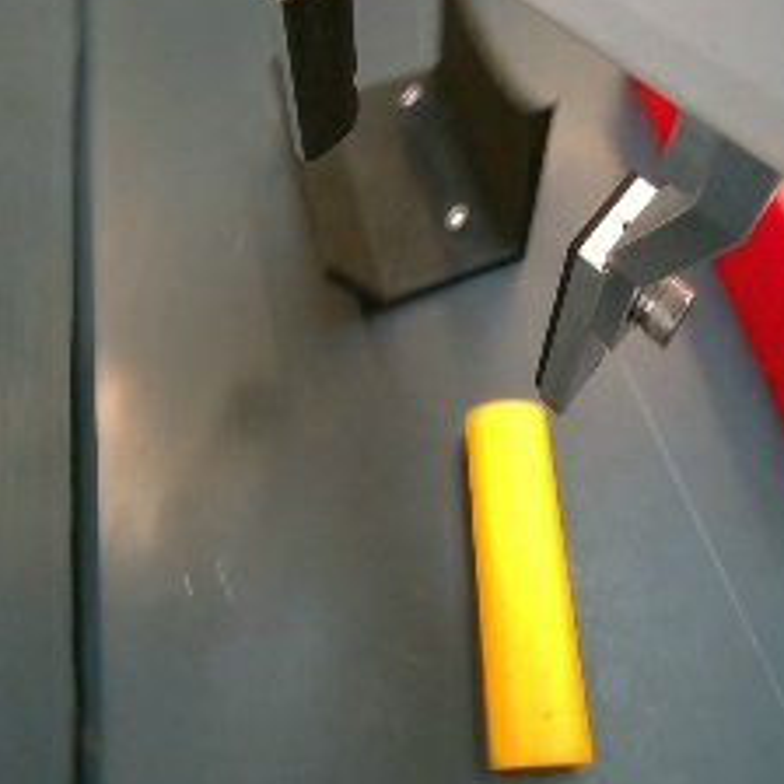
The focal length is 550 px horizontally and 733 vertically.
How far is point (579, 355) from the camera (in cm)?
12.3
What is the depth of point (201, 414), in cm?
25.2
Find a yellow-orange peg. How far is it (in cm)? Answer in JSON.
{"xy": [537, 708], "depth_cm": 18.0}
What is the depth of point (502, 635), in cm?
19.1
